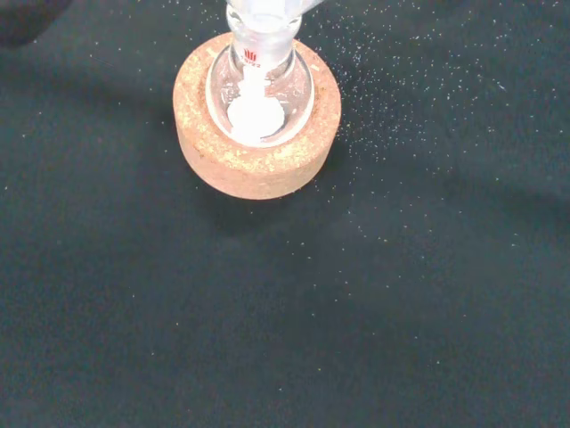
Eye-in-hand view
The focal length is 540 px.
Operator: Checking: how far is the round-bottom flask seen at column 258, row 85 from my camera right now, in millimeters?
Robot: 229 millimeters.
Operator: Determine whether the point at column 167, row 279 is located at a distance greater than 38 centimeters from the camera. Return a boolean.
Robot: False
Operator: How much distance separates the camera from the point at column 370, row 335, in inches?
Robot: 9.9 inches.
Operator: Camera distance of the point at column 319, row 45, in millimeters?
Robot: 305 millimeters.
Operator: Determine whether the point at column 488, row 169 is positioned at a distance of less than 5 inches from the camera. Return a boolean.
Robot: False
